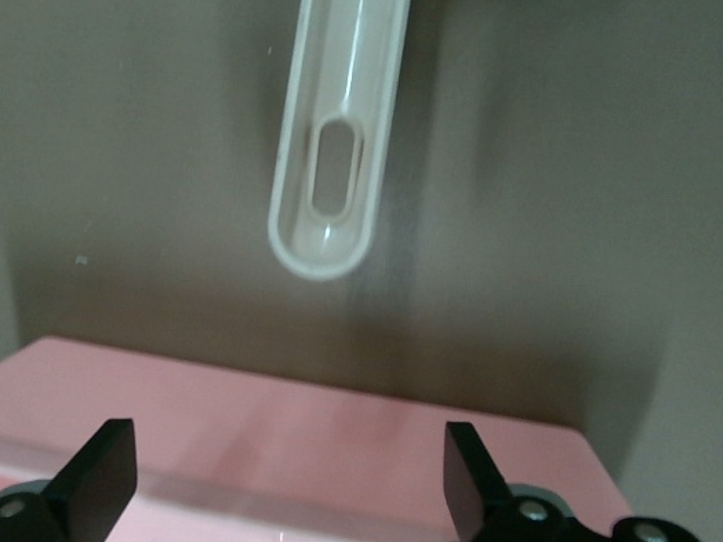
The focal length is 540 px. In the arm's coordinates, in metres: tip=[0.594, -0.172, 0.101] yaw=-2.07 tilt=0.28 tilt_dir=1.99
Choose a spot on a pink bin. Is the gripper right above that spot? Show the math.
Pink bin: at (291, 446)
Where the gripper would land: (337, 314)
Gap right in the image ~ -0.013 m
Gap up in the image ~ -0.038 m
Image right, in the arm's axes = (cos(yaw), sin(yaw)) = (cos(-2.07), sin(-2.07)) = (-0.479, -0.878)
Image up, in the arm's axes = (-sin(yaw), cos(yaw)) = (0.878, -0.479)
Move = gap right * image right + gap up * image up = -0.013 * (-0.479, -0.878) + (-0.038) * (0.878, -0.479) = (-0.027, 0.030) m
Target = tip + move = (0.594, -0.172) + (-0.027, 0.030) = (0.567, -0.142) m
Distance to move = sqrt((-0.027)**2 + 0.030**2) = 0.040 m
Lined up (within 0.02 m)? 0.040 >= 0.02, so no
